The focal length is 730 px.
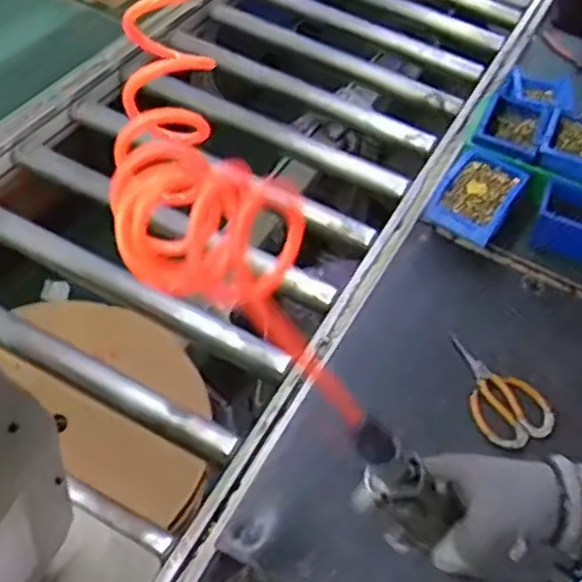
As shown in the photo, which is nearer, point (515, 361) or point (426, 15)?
point (515, 361)

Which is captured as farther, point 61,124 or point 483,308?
point 61,124

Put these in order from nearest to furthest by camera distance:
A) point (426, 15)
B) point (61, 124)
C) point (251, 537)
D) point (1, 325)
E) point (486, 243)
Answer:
point (251, 537), point (1, 325), point (486, 243), point (61, 124), point (426, 15)

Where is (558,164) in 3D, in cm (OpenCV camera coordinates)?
(41.7, -19.7, 114.7)

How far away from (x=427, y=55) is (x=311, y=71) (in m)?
0.248

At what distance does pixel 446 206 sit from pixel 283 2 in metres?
0.815

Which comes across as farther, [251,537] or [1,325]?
[1,325]

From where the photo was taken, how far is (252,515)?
82.1 cm

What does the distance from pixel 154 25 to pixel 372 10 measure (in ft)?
1.666

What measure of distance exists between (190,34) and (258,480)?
96.3 centimetres

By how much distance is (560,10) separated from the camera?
244.3 centimetres

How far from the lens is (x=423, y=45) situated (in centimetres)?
153.0

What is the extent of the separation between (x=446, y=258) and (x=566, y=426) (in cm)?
30.4

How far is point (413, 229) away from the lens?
115.4 centimetres

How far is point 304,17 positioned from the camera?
170.4 centimetres

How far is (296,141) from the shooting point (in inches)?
50.02

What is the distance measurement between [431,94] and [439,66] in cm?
13.0

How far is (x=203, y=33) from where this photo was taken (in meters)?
1.470

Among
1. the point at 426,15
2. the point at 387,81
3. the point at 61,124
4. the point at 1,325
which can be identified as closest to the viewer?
the point at 1,325

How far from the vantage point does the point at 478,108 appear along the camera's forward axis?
1374mm

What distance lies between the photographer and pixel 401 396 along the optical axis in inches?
37.61

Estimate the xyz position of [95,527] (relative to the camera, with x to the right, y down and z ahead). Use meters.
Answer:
(-0.214, 0.259, 0.801)

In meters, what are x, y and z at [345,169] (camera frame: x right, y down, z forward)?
(0.095, -0.211, 1.274)
